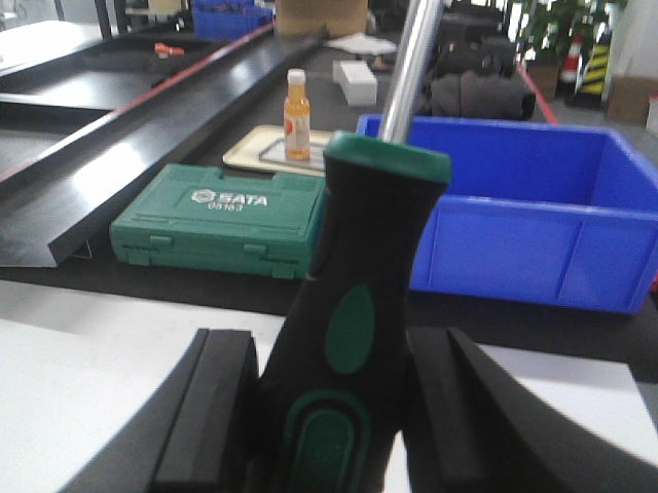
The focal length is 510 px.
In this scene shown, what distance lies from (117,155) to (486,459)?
4.117ft

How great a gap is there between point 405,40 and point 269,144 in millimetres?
1138

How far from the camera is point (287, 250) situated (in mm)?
801

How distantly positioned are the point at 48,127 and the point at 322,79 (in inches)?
37.31

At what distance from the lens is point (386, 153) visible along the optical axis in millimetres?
90

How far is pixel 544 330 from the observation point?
0.76 meters

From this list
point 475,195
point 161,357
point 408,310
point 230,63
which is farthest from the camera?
point 230,63

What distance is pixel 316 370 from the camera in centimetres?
9.8

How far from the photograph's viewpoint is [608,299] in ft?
2.47

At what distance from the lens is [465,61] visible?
70.22 inches

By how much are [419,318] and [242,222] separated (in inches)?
12.86

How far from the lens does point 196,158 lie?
122.0cm

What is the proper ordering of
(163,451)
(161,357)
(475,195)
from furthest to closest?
(475,195), (161,357), (163,451)

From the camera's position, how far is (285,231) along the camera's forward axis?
2.693ft

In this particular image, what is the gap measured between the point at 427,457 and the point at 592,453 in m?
0.03

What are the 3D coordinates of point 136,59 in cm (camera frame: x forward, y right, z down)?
(245.5, -91.7, -82.4)

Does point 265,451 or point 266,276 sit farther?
point 266,276

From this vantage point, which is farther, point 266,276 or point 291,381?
point 266,276

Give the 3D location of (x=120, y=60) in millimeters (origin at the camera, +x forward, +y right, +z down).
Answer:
(2458, -992, -820)

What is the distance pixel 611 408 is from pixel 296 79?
878 millimetres

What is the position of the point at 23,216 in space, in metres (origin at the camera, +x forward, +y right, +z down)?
(0.954, -0.566, -0.027)

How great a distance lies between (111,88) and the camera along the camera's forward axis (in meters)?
2.12
